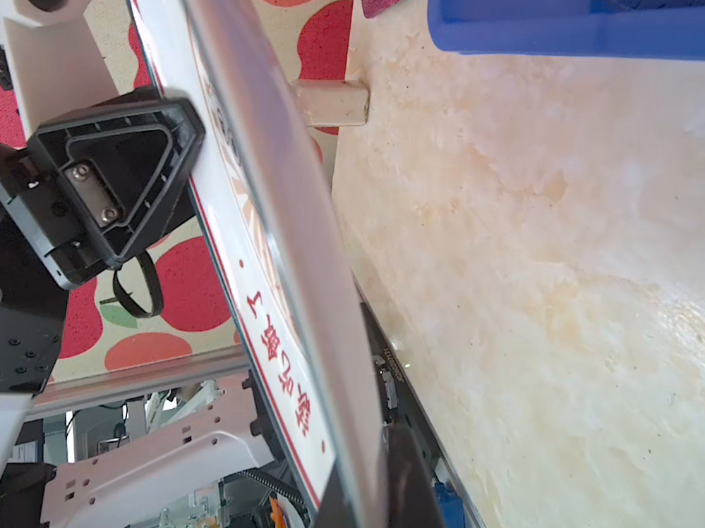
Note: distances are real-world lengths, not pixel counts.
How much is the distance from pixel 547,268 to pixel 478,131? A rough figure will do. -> 0.11 meters
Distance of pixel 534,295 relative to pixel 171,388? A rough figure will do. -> 0.71 meters
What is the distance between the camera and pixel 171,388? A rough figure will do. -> 0.86 meters
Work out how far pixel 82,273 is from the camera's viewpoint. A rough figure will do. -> 0.23 meters
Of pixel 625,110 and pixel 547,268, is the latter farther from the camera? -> yes
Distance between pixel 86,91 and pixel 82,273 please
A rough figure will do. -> 0.09 meters
